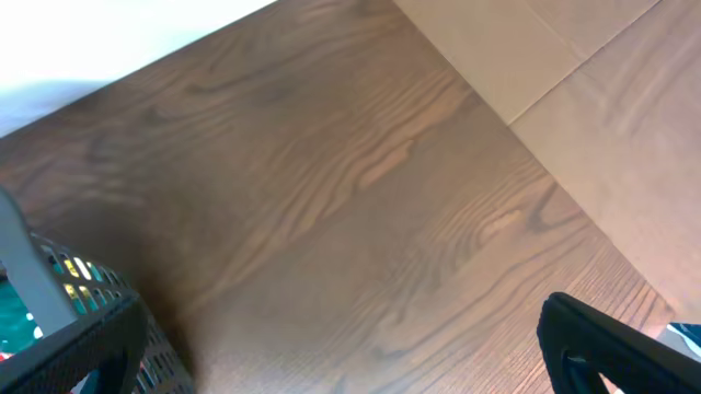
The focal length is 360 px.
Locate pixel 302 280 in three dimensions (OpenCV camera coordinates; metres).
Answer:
(-0.061, 0.117, 0.486)

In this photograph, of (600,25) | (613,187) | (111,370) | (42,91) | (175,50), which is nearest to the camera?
(111,370)

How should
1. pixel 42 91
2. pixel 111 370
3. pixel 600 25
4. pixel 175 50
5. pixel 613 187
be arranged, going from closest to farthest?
1. pixel 111 370
2. pixel 600 25
3. pixel 42 91
4. pixel 613 187
5. pixel 175 50

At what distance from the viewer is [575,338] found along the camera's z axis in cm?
7.9

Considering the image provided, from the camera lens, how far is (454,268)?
518 mm

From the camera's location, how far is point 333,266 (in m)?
0.497

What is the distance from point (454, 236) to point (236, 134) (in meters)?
0.361

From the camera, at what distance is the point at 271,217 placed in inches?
19.88

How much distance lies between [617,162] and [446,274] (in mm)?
280

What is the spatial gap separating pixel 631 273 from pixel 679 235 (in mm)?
104

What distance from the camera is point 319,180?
530 millimetres

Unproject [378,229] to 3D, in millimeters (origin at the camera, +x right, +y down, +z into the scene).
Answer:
(45, 49, 520)

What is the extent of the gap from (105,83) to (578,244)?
766 mm

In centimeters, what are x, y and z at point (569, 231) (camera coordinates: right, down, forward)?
(35.2, 5.7, 56.0)

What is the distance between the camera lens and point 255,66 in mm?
569

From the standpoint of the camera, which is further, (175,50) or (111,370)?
(175,50)

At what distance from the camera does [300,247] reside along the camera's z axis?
0.498 metres

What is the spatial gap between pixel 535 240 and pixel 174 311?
528 mm

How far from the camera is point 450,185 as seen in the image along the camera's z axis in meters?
0.554

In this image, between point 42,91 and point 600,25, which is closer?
point 600,25

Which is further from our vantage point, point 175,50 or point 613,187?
point 175,50

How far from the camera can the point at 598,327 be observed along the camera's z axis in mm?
72

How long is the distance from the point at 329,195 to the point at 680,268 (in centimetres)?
51.2
